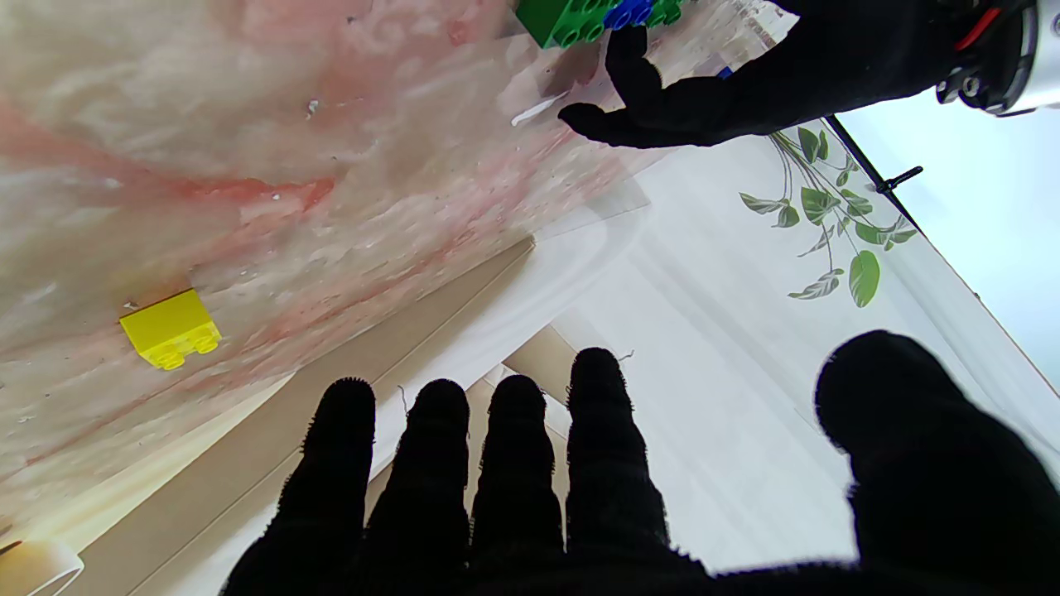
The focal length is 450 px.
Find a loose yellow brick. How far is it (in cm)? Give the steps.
Position in the image: (169, 328)
Edges: (157, 302), (185, 357)
Size in pixels = √((185 − 157)² + (357 − 302)²) = 62 px
Physical size ≈ 3.0 cm
Depth = focal length × physical size / size in pixels = 450 × 3.0 / 62 = 21.8 cm
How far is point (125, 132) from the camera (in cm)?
12.5
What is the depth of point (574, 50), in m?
0.237
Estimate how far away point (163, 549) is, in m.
0.409
